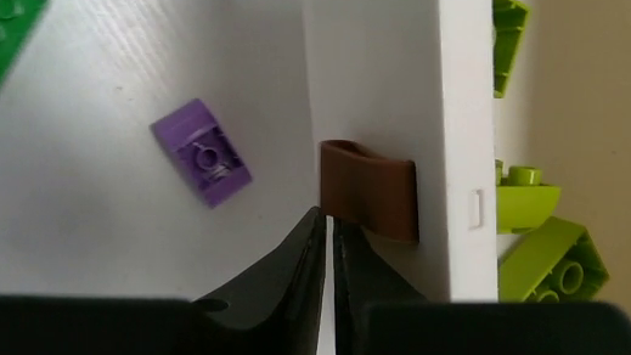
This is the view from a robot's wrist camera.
(1) Which side of the purple brick @ (x=189, y=133) would I tap, left or right as seen in the image, to move it closer to the green lego @ (x=3, y=7)?
Solution: Right
(2) Suppose the frame were flipped horizontally; would the green lego @ (x=3, y=7) then be rightward of the purple brick @ (x=189, y=133)?
Solution: Yes
